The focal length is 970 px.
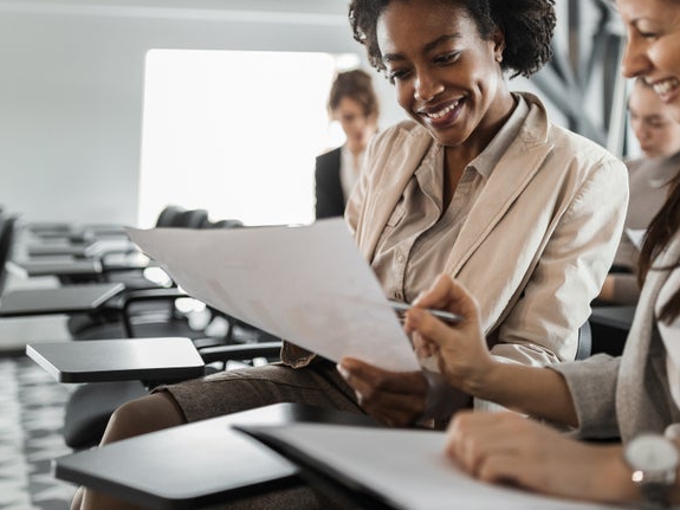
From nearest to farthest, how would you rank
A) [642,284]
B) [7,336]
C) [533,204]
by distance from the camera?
[642,284], [533,204], [7,336]

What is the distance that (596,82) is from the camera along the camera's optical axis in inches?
334

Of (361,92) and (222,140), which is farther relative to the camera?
(222,140)

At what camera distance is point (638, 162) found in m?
3.61

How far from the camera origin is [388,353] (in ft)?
3.94

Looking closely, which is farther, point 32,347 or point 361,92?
point 361,92

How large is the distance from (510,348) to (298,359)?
0.41 meters

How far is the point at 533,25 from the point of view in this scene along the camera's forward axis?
1.99 metres

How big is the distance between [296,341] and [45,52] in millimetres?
6786

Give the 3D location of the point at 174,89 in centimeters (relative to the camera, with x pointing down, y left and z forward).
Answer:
(-136, 136, 802)

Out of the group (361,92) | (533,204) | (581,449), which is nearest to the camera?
(581,449)

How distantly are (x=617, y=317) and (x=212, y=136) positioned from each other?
608 cm

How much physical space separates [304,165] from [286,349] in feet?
22.3

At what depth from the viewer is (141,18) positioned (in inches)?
305

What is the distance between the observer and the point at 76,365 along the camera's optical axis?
1.63m

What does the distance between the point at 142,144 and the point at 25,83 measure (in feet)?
3.27

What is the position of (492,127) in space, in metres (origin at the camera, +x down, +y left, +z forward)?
(-0.25, -0.29, 1.86)

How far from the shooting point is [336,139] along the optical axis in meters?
8.16

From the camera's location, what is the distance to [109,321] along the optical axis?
13.7 feet

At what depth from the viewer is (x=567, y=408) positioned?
4.02 feet

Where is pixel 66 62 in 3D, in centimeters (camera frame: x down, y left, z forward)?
(-149, 211, 760)

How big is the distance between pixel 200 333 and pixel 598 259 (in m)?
2.51

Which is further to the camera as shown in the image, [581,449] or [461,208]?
[461,208]
